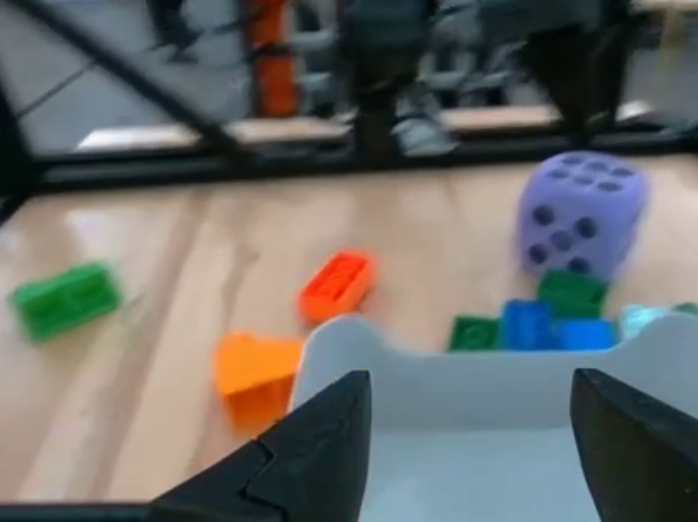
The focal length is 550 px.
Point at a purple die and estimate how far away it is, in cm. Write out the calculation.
Pixel: (585, 193)
Edge pixels: (520, 208), (638, 220)
Span in pixels = √((638 - 520)² + (220 - 208)²) = 119 px
Actual span ≈ 8.2 cm
Depth = focal length × actual span / span in pixels = 550 × 8.2 / 119 = 37.9 cm
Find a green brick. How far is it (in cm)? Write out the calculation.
Pixel: (475, 330)
Edge pixels: (452, 333), (497, 333)
Span in pixels = 497 - 452 = 45 px
Actual span ≈ 2.9 cm
Depth = focal length × actual span / span in pixels = 550 × 2.9 / 45 = 35.4 cm
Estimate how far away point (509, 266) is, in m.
0.444
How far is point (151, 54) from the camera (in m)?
3.409
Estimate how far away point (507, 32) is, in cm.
28.2
